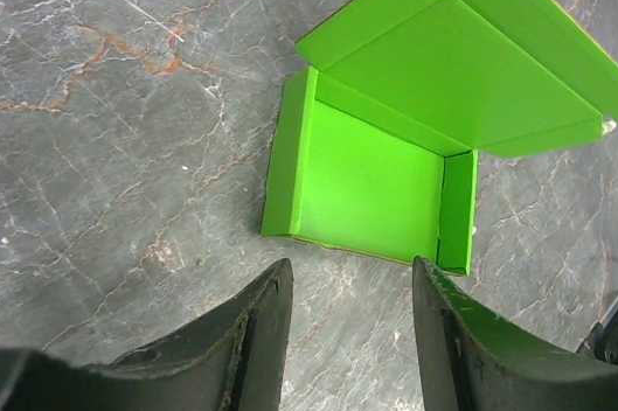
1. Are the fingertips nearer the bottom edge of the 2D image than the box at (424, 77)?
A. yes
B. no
A
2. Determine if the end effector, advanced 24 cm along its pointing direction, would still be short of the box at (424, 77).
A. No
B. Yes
A
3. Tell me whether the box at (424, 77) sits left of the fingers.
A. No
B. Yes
A
